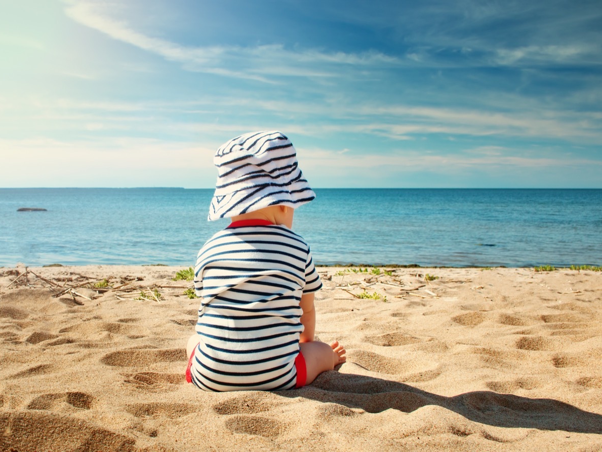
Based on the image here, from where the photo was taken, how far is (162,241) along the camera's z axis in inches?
665

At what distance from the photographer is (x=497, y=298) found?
5.12 metres

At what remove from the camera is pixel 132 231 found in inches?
823

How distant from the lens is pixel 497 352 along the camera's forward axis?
3.31 m

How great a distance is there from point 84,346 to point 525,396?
10.1ft

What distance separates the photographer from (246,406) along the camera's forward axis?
214 centimetres

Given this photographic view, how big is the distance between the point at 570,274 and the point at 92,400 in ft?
24.8

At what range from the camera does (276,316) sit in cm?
230

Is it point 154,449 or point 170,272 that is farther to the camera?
point 170,272

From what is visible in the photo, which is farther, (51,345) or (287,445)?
(51,345)

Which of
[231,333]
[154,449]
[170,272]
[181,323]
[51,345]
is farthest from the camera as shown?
[170,272]

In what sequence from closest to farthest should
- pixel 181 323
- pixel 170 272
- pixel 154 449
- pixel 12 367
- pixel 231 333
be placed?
pixel 154 449, pixel 231 333, pixel 12 367, pixel 181 323, pixel 170 272

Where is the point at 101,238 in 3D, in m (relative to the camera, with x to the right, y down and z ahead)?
(-8.18, 0.51, 17.48)

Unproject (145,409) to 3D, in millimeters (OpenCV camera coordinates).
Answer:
(-763, 900, 2097)

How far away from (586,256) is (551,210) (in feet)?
99.3

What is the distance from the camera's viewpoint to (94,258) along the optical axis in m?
12.3

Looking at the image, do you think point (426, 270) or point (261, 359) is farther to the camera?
point (426, 270)

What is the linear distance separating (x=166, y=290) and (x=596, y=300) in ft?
17.7

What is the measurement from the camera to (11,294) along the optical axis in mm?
4724

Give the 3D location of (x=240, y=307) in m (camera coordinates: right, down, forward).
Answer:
(-0.31, 0.42, 2.22)

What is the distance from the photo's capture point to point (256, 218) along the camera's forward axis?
237cm

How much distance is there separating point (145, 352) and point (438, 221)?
85.5 ft

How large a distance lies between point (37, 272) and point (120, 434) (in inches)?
283
